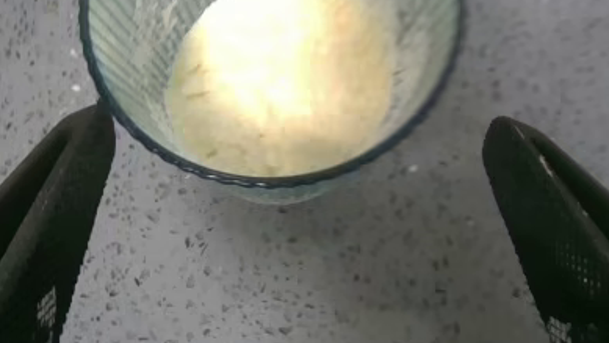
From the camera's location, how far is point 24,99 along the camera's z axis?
21.3 cm

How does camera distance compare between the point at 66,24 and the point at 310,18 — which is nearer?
the point at 310,18

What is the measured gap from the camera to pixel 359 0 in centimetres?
14.3

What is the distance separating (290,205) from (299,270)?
0.085 feet

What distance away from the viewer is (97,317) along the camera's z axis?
0.20 meters

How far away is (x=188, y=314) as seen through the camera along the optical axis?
0.658 feet

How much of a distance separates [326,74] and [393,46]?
2.0cm

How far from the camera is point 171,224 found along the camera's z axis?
0.21 meters

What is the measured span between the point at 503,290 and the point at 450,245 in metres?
0.03

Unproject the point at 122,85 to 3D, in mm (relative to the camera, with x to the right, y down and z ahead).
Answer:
(-43, -20, 117)

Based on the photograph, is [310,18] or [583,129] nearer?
[310,18]

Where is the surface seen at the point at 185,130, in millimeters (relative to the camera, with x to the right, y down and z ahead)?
(-33, -11, 139)

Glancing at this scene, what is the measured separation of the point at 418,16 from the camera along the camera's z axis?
0.427 feet

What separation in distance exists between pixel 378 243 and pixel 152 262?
9.1cm

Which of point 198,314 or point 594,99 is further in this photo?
point 594,99

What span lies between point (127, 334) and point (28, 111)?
0.10 meters

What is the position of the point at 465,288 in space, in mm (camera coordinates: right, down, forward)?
(62, 46, 207)

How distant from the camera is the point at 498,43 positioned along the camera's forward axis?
0.740 ft

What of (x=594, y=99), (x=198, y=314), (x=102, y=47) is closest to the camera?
(x=102, y=47)

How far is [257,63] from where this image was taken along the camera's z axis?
143mm

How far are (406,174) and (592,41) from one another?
3.96 inches

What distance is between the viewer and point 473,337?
0.669 feet

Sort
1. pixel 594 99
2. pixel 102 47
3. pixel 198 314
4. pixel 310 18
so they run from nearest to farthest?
pixel 102 47, pixel 310 18, pixel 198 314, pixel 594 99
